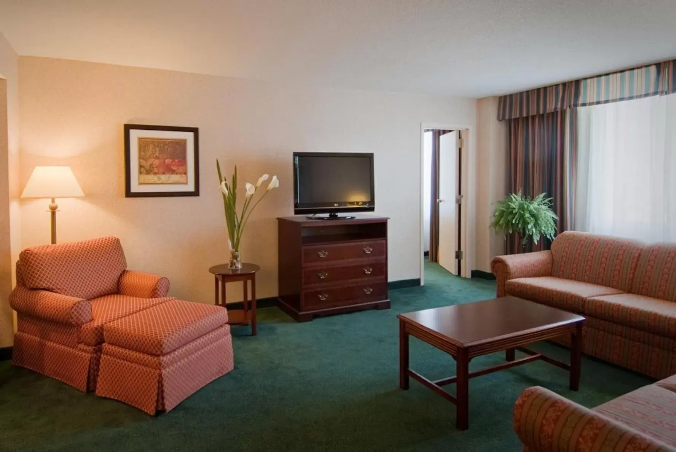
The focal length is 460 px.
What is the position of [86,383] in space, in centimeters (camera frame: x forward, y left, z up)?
(283, 153, -96)

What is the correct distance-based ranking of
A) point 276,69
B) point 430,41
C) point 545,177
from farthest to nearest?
point 545,177 → point 276,69 → point 430,41

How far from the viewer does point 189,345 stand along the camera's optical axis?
2.79m

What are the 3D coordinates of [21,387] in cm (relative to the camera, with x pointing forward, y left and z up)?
(292, 198, -102)

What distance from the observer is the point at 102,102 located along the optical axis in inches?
156

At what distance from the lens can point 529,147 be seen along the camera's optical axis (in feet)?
18.2

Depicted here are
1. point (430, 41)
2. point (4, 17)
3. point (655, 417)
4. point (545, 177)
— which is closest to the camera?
point (655, 417)

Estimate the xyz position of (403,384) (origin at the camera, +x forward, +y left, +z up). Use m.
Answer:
(2.85, -0.40, -0.97)

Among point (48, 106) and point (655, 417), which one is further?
point (48, 106)

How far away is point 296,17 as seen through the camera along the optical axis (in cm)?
287

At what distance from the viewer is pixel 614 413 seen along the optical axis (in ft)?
5.70

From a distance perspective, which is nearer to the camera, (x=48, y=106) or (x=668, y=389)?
(x=668, y=389)

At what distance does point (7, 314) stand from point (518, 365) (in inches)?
142

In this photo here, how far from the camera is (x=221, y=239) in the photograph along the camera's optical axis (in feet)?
14.9

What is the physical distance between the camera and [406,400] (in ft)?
8.89

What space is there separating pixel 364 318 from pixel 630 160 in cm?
301

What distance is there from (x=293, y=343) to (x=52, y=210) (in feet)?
6.91

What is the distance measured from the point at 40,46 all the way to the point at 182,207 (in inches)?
64.8

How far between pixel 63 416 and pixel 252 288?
1.61 metres

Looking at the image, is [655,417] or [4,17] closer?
[655,417]

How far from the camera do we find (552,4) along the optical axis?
9.04ft

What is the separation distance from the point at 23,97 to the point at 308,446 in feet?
11.2

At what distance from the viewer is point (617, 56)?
3902 millimetres
